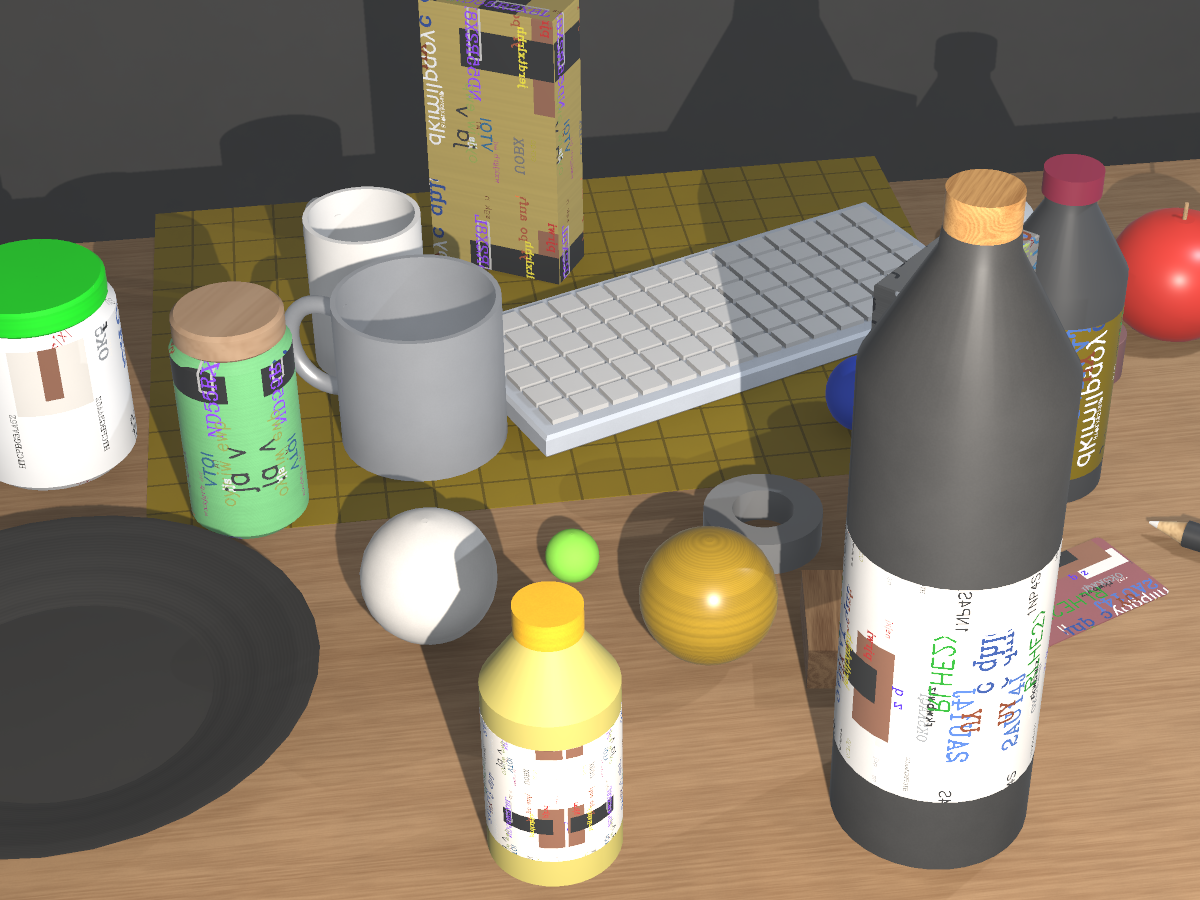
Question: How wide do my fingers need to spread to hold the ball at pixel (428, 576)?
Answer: About 6.5 centimeters.

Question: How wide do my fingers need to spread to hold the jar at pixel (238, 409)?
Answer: roughly 6.0 centimeters

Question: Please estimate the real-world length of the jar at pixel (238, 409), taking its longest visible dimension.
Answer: It's about 13.4 centimeters long.

